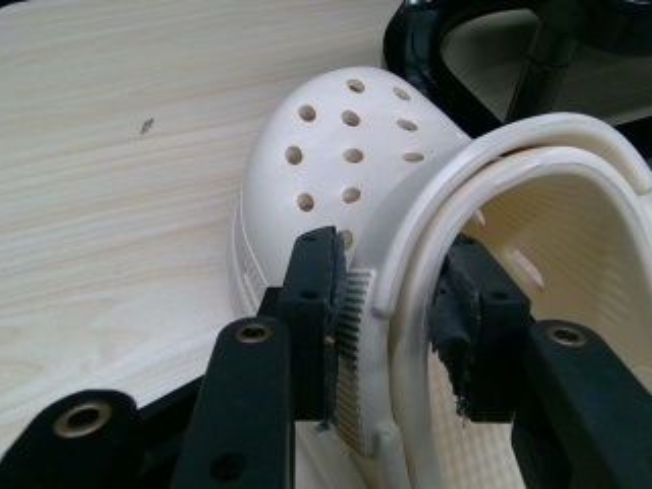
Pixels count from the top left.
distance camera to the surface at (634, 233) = 0.109 meters.
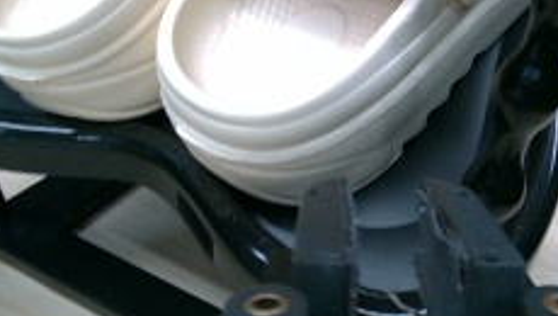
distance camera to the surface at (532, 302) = 0.068 meters.
